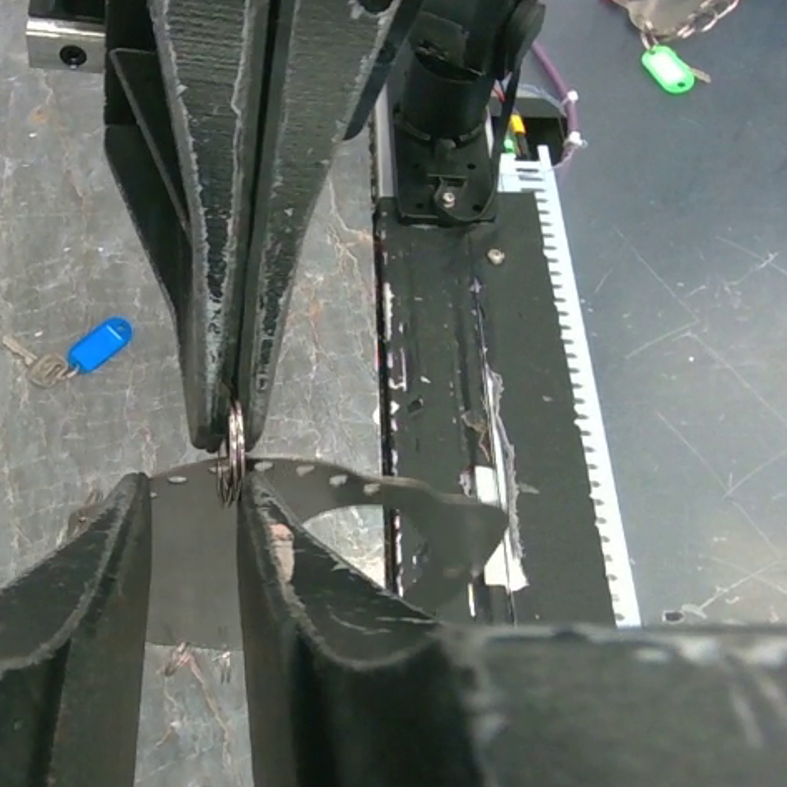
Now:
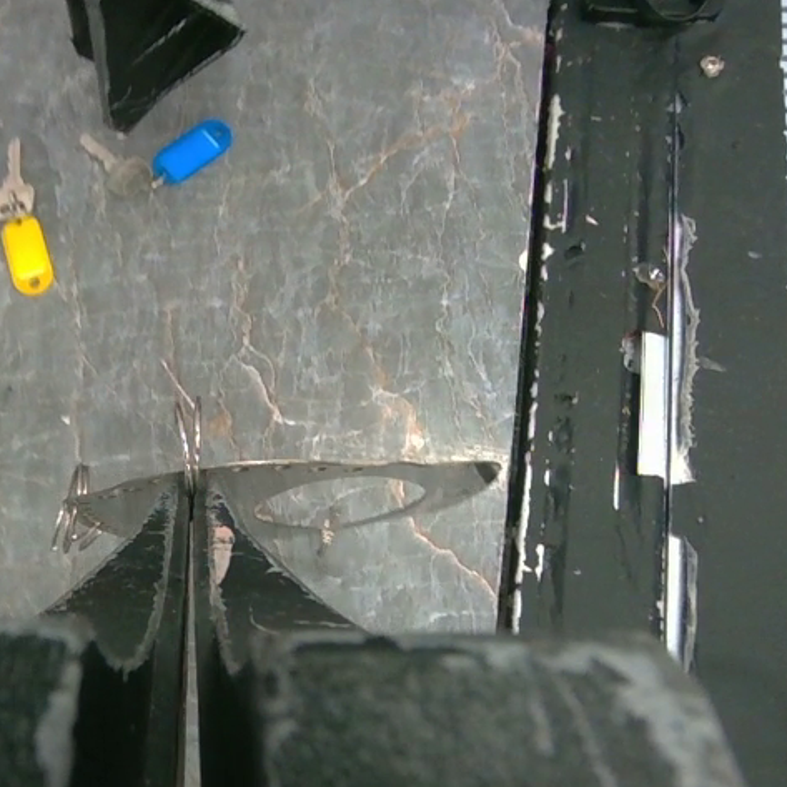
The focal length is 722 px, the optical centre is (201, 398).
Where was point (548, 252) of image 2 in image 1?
[394, 407]
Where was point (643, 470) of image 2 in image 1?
[489, 580]
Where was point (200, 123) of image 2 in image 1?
[105, 321]
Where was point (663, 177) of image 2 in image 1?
[473, 342]
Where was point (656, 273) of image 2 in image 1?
[479, 418]
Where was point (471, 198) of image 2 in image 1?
[330, 368]
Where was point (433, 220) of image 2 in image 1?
[302, 388]
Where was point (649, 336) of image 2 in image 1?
[480, 469]
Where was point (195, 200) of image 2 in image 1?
[105, 385]
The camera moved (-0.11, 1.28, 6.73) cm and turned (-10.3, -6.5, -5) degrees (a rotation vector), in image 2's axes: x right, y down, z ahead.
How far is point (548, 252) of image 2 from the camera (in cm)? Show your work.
In image 1: (394, 407)
Lens distortion: small
Corrected for the turn = (394, 407) rotated by (10.3, 6.5, 5) degrees = (492, 295)
Shift in x = 492 - 548 = -56 px
Pixels from centre = 492 - 201 = 291 px
Depth = (focal length * move right - pixels from centre * move ahead) / shift = (722 * (-0.11) - 291 * 6.73) / (-56) = (-79.42 - 1958.43) / (-56) = -2037.85 / (-56) = 36.4 cm
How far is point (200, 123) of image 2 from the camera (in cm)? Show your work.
In image 1: (105, 321)
Lens distortion: small
Corrected for the turn = (105, 321) rotated by (10.3, 6.5, 5) degrees = (199, 182)
Shift in y = 182 - 123 = 59 px
Pixels from centre = 182 - 398 = -216 px
Depth = (focal length * move down - pixels from centre * move ahead) / shift = (722 * 1.28 - (-216) * 6.73) / 59 = (924.16 - (-1453.68)) / 59 = 2377.84 / 59 = 40.3 cm
